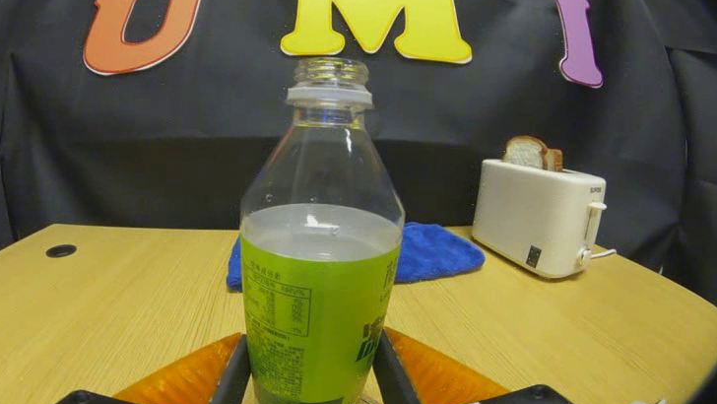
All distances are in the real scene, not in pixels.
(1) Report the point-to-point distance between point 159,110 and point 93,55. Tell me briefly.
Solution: Close to 236 millimetres.
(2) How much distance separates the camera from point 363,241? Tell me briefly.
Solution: That's 96 millimetres.
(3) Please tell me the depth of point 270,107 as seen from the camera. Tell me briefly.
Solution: Somewhere near 460 millimetres.
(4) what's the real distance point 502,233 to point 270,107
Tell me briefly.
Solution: Looks like 417 millimetres.
